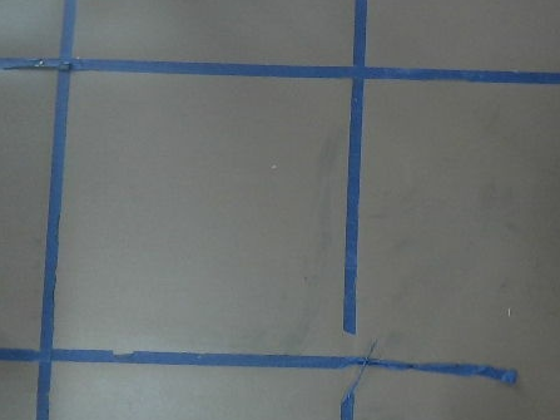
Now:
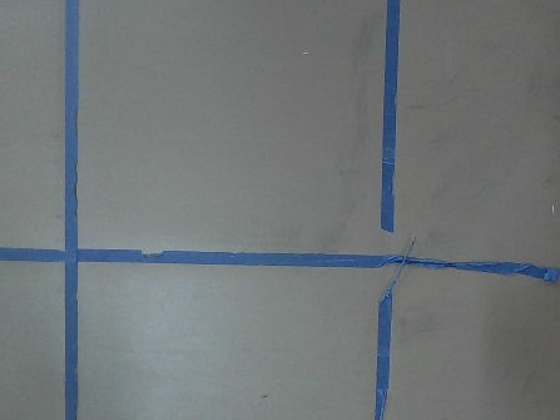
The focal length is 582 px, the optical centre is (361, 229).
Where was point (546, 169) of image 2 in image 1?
[501, 275]
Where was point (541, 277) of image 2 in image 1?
[499, 379]
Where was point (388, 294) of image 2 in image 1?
[350, 394]
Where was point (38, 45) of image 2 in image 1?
[27, 158]
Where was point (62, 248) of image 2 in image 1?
[37, 348]
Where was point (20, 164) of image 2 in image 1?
[3, 268]
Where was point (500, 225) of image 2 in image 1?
[458, 328]
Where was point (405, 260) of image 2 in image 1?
[366, 361]
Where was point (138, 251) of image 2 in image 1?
[109, 351]
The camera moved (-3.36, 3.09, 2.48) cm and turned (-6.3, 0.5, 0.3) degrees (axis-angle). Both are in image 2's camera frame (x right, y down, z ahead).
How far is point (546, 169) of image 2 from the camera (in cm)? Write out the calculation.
Same point in image 1: (501, 275)
Lens distortion: small
With the camera's turn undone = (501, 275) rotated by (6.3, -0.5, -0.3) degrees = (495, 210)
Shift in x = 495 − 546 = -51 px
Pixels from centre = 495 − 361 = 134 px
Depth = (focal length × move right − pixels from centre × move ahead) / shift = (582 × (-3.36) − 134 × 2.48) / (-51) = (-1955.52 − 332.32) / (-51) = -2287.84 / (-51) = 44.9 cm
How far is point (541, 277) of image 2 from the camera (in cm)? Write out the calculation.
Same point in image 1: (499, 379)
Lens distortion: small
With the camera's turn undone = (499, 379) rotated by (6.3, -0.5, -0.3) degrees = (491, 311)
Shift in x = 491 − 541 = -50 px
Pixels from centre = 491 − 361 = 130 px
Depth = (focal length × move right − pixels from centre × move ahead) / shift = (582 × (-3.36) − 130 × 2.48) / (-50) = (-1955.52 − 322.4) / (-50) = -2277.92 / (-50) = 45.6 cm
